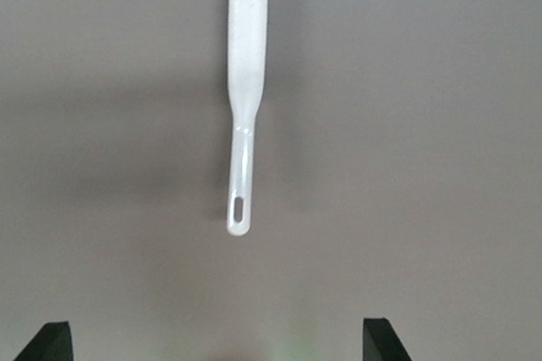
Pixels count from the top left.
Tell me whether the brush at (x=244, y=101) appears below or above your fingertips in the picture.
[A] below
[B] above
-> B
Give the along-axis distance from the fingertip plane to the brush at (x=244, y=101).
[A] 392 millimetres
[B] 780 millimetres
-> A
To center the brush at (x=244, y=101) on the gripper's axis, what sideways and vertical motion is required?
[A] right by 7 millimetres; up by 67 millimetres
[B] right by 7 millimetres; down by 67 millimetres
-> A
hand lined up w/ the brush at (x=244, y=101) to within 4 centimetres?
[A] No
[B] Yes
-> A
